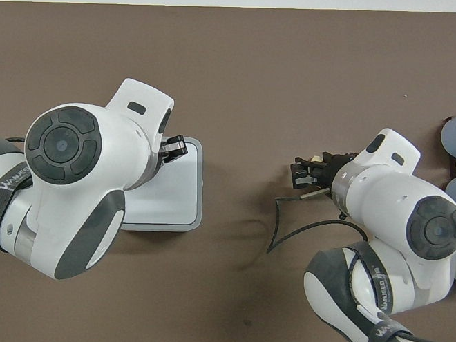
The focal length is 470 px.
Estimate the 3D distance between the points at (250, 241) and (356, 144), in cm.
27.4
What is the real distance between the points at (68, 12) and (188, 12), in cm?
23.6
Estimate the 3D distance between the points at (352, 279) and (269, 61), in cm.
50.0
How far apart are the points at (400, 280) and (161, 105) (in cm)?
35.8
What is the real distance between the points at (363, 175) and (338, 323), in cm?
19.6
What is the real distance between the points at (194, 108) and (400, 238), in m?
0.469
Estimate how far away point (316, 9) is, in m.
0.936
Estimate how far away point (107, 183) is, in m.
0.452
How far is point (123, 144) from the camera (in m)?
0.447
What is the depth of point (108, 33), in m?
0.926
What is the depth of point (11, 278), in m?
0.855
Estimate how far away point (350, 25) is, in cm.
93.1
